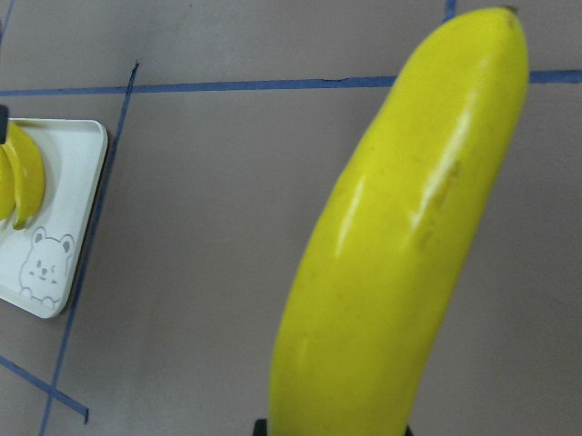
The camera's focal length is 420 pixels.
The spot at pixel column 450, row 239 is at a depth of eleven centimetres.
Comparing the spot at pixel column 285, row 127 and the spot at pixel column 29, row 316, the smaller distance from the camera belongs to the spot at pixel column 285, row 127.
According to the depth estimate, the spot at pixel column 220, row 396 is forty-one centimetres from the camera.
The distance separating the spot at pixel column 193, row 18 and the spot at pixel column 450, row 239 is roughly fifty-one centimetres.
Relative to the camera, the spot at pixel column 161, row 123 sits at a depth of fifty-two centimetres.
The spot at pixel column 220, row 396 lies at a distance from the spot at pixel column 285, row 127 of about twenty-seven centimetres.
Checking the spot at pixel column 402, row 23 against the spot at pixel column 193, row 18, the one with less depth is the spot at pixel column 402, row 23.
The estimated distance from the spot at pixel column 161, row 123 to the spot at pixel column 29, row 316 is thirty-three centimetres.
